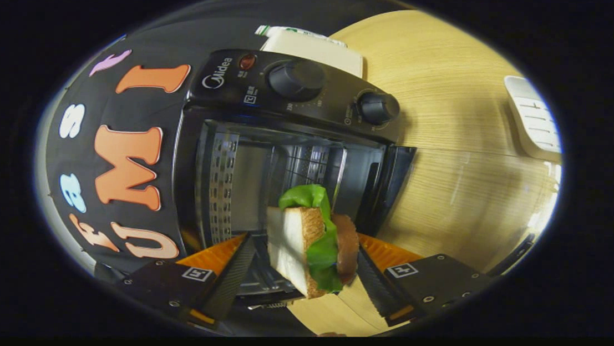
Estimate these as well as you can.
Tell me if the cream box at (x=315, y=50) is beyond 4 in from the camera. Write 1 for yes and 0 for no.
1
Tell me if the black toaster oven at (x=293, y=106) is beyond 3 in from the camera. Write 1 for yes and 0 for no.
1
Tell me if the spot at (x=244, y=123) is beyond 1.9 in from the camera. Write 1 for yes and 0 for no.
1
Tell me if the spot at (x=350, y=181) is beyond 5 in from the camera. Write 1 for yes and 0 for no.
1
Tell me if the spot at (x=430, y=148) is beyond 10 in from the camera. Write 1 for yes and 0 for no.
0
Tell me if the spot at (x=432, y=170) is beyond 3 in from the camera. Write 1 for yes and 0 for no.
1
